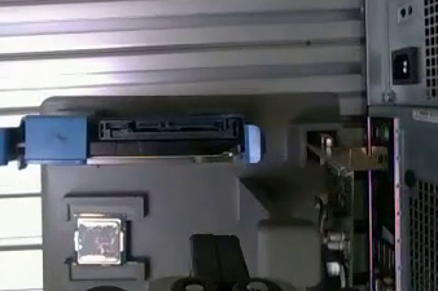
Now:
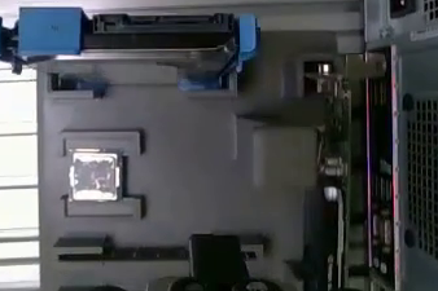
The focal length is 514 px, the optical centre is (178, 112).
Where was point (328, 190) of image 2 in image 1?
[331, 265]
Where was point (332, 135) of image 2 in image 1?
[334, 209]
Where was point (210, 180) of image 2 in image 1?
hidden
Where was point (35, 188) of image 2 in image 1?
[39, 248]
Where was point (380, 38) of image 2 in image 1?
[382, 102]
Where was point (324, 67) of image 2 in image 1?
[327, 141]
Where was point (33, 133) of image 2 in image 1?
[37, 194]
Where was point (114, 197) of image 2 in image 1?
[118, 261]
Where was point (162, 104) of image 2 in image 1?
[166, 167]
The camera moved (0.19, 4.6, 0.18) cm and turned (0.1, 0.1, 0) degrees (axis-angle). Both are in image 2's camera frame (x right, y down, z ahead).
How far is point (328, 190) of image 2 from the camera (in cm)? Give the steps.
Match in image 1: (331, 265)
Lens distortion: small
With the camera's turn undone = (331, 265) rotated by (-0.1, -0.1, 0) degrees = (330, 266)
Shift in y = 266 - 190 = 76 px
Pixels from centre = 266 - 112 = 154 px
Depth = (focal length × move down - pixels from centre × move ahead) / shift = (514 × 4.6 - 154 × 0.18) / 76 = (2364.4 - 27.72) / 76 = 2336.68 / 76 = 30.7 cm
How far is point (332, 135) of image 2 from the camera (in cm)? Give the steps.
Match in image 1: (334, 209)
Lens distortion: small
With the camera's turn undone = (334, 209) rotated by (-0.1, -0.1, 0) degrees = (333, 210)
Shift in y = 210 - 135 = 75 px
Pixels from centre = 210 - 112 = 98 px
Depth = (focal length × move down - pixels from centre × move ahead) / shift = (514 × 4.6 - 98 × 0.18) / 75 = (2364.4 - 17.64) / 75 = 2346.76 / 75 = 31.3 cm
